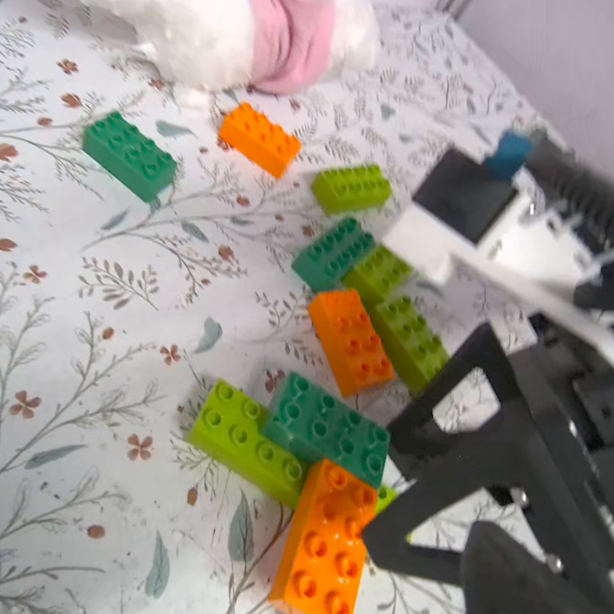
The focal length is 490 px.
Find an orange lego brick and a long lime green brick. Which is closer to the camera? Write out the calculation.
Orange lego brick: at (326, 554), depth ≈ 22.9 cm
Long lime green brick: at (224, 433), depth ≈ 25.9 cm
Comparison: 22.9 < 25.9
Closer to the camera: orange lego brick
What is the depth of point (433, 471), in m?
0.182
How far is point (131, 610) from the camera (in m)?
0.220
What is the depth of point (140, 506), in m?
0.244
